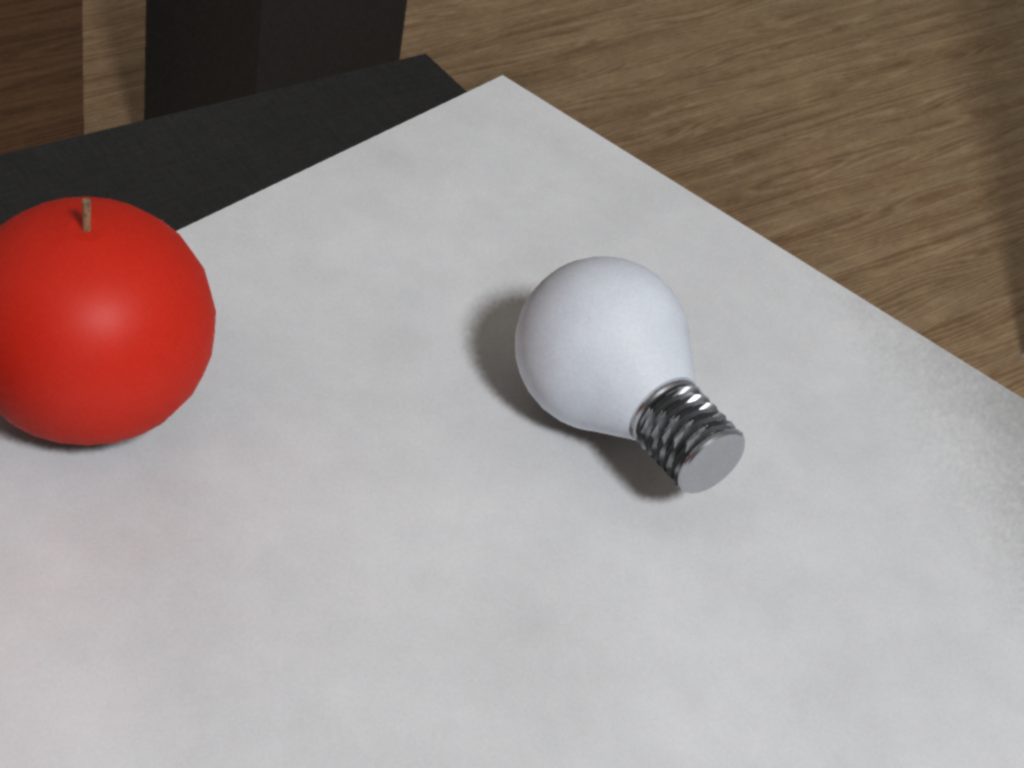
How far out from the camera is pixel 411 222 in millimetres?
624

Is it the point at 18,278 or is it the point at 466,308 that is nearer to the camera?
the point at 18,278

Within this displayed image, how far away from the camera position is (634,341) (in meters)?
0.518

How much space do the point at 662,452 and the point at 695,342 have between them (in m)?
0.094

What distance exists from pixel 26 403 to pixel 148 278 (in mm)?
49

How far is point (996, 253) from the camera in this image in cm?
231.6

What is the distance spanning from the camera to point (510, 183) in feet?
2.138

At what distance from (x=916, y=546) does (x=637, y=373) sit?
0.358ft

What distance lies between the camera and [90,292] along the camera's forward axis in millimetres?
471

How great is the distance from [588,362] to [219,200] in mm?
174

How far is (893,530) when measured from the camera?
21.44 inches

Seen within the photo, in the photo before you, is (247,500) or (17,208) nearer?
(247,500)

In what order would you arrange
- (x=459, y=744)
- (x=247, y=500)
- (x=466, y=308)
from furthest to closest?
(x=466, y=308), (x=247, y=500), (x=459, y=744)

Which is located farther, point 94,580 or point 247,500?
point 247,500

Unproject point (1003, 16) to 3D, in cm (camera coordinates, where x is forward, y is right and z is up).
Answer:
(283.3, 82.3, 61.5)

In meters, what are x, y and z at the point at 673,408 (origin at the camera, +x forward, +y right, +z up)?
(0.513, 0.049, -0.007)

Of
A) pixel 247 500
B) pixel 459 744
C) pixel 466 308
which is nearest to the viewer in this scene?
pixel 459 744

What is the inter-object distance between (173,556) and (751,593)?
0.568ft

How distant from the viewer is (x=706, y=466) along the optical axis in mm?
511

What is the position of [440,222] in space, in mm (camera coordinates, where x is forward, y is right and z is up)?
(627, -26, 60)

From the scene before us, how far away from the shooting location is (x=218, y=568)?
489 mm

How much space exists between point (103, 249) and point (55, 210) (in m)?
0.023

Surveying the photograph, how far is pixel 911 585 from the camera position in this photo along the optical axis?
0.528 metres
